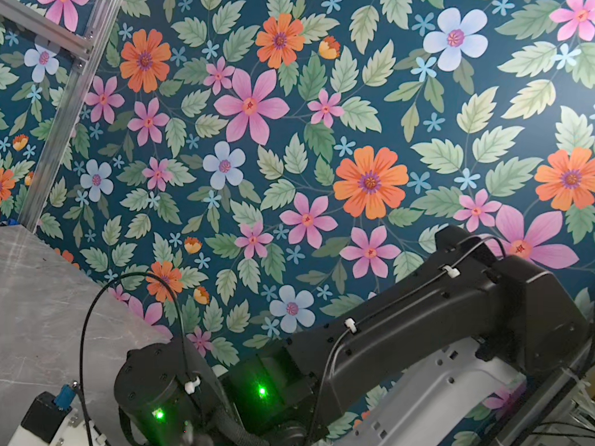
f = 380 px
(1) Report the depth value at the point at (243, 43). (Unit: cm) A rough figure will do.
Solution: Its depth is about 74 centimetres.
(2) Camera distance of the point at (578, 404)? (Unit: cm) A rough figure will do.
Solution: I'd estimate 70 centimetres.
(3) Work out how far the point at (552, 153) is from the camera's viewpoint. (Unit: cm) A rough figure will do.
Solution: About 72 centimetres from the camera.
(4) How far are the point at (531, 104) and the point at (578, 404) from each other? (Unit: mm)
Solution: I'd say 428 millimetres.
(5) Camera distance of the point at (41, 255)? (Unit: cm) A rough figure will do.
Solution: About 69 centimetres.
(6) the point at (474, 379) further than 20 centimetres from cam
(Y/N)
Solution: Y
